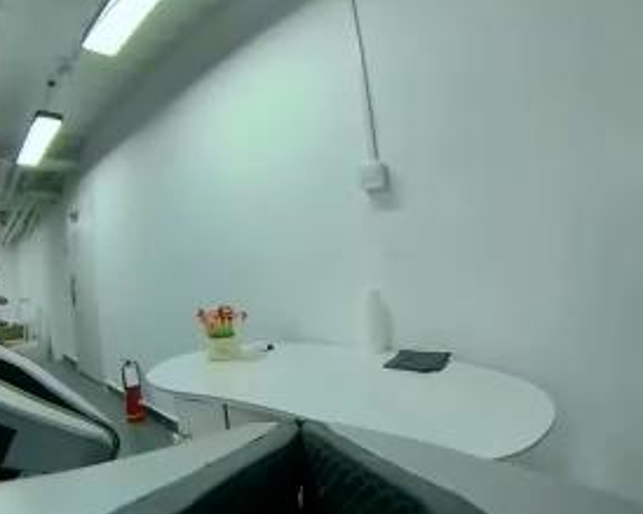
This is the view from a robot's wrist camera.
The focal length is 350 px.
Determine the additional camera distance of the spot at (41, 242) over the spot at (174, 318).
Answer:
2.0m
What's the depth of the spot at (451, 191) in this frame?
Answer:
1.0m
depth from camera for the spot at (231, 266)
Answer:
1.7m
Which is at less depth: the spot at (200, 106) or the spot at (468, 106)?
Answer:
the spot at (468, 106)
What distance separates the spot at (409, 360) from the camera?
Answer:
1.0m
